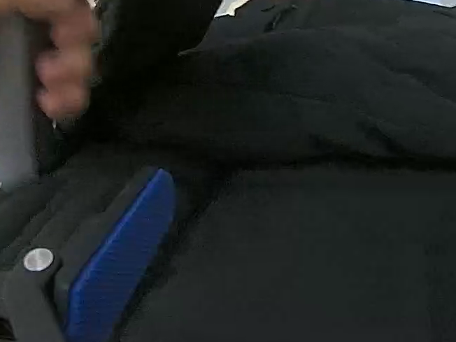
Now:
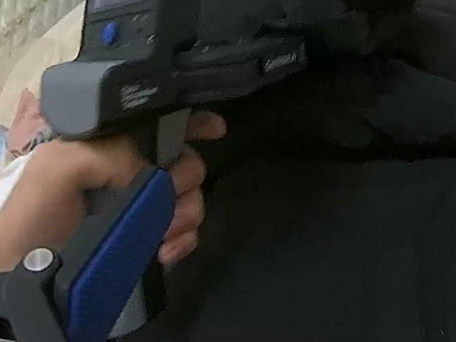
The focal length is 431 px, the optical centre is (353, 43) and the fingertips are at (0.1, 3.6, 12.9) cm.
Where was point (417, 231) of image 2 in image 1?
[420, 236]
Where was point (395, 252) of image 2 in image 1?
[400, 256]
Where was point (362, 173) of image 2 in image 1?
[368, 179]
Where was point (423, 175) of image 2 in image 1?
[427, 186]
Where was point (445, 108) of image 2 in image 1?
[448, 126]
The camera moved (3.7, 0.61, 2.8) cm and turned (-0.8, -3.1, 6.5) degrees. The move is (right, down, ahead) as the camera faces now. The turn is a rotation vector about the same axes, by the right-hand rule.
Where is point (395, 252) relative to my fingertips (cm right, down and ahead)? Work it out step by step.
Match in image 1: (400, 256)
Lens distortion: too large to triangulate
Depth by eye ~ 23.6 cm
Right of the camera ~ 2.5 cm
Down from the camera ~ 12.6 cm
Offset = (right, down, depth) - fingertips = (2.5, 12.6, 23.6) - (0.1, 3.6, 12.9) = (2.4, 9.0, 10.7) cm
Is that point where the fingertips would close? no
